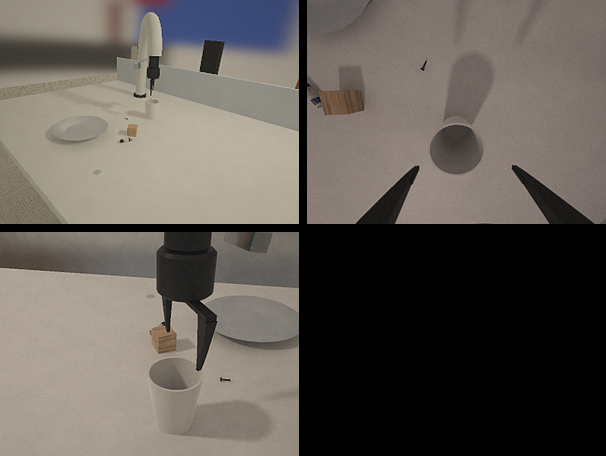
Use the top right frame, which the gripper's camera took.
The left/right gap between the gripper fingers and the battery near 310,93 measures 266 millimeters left.
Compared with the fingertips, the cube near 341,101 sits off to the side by 192 millimeters left.
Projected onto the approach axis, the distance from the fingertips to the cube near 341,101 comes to 92 millimeters.
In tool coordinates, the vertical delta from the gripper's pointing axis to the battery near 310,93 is 68 millimeters up.
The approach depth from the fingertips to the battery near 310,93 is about 117 millimeters.
